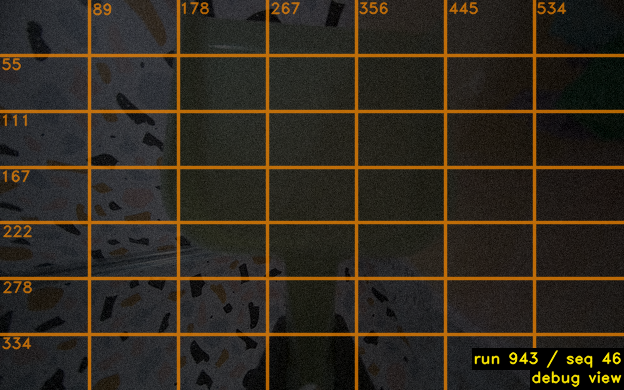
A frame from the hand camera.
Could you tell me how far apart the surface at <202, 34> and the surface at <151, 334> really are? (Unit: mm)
632
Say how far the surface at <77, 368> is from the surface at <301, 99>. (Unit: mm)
705
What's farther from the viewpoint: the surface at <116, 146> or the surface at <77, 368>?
surface at <77, 368>
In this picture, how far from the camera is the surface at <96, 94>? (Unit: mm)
327
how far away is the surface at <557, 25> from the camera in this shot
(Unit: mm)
177
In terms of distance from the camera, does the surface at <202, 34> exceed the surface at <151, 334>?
No.
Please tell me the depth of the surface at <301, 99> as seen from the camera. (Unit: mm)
115
